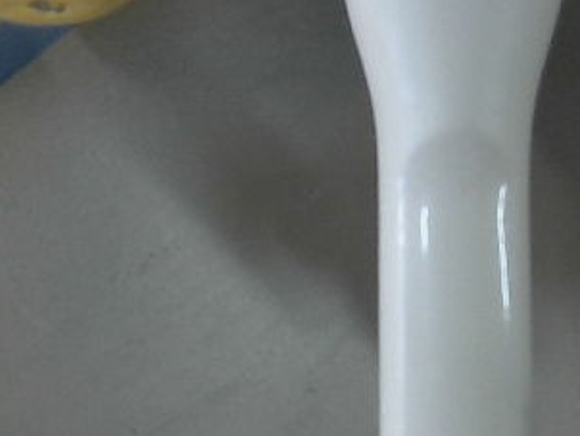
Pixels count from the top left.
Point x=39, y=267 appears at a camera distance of 21.5cm.
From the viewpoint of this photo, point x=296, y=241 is 20.8cm away.
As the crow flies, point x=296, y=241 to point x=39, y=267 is 6.0cm.
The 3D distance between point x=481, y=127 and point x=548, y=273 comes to 8.6cm.
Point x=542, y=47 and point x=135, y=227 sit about 10.9cm from each other.
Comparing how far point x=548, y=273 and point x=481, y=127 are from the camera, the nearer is point x=481, y=127.
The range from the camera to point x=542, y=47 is 13.6cm.
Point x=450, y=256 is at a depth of 13.0cm.
